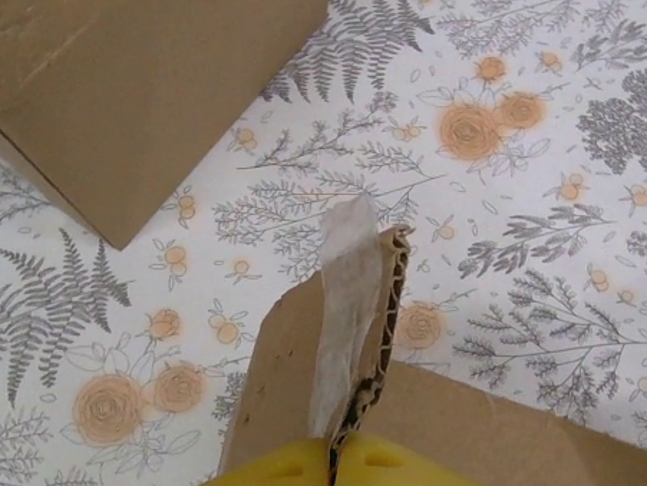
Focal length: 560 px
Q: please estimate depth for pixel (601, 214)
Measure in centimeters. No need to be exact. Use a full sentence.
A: Relative to the camera, pixel (601, 214) sits at a depth of 37 cm.
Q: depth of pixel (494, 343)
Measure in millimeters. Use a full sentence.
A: The distance from the camera to pixel (494, 343) is 337 mm.
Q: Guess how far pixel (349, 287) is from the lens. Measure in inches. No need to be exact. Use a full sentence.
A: From the lens, pixel (349, 287) is about 4 in away.
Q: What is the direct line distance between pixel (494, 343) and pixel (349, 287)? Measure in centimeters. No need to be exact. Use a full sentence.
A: The distance from pixel (494, 343) to pixel (349, 287) is 26 cm.
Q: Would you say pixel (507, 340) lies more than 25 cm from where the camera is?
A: yes
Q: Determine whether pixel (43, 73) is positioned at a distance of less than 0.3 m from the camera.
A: yes
